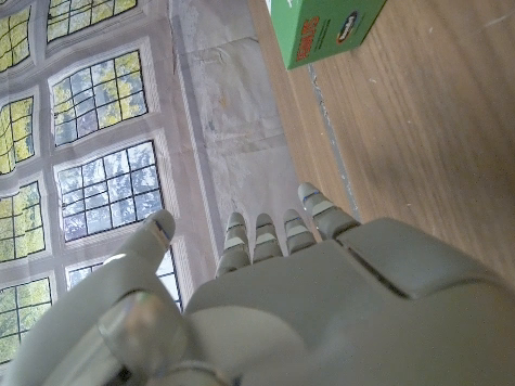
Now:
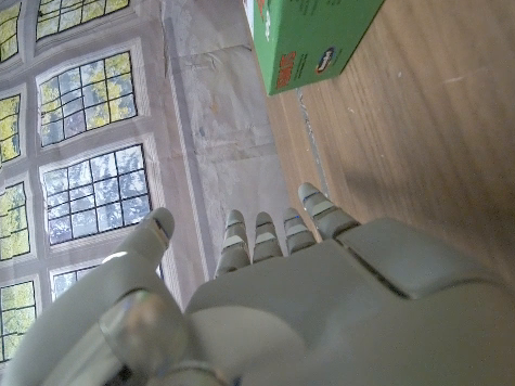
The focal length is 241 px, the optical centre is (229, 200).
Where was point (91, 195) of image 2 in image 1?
[105, 192]
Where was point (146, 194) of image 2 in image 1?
[158, 189]
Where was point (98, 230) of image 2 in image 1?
[112, 226]
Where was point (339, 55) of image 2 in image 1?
[362, 21]
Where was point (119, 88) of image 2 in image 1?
[129, 86]
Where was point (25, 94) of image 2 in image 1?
[38, 96]
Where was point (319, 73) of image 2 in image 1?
[339, 43]
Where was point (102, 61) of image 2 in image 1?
[112, 60]
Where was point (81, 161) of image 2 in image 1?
[95, 159]
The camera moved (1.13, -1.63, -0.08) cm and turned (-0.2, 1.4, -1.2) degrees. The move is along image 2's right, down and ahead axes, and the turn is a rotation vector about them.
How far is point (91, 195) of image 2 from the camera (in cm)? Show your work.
In image 1: (105, 192)
Lens distortion: small
Corrected for the turn = (105, 192) rotated by (0.2, -1.4, 1.2) degrees = (98, 188)
Parallax in x = 98 − 91 = 7 px, too small to triangulate
Depth ≈ 59.2 cm
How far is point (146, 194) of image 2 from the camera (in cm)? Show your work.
In image 1: (158, 189)
Lens distortion: small
Corrected for the turn = (158, 189) rotated by (0.2, -1.4, 1.2) degrees = (152, 187)
Parallax in y = 187 − 194 = -7 px, too small to triangulate
Depth ≈ 56.2 cm
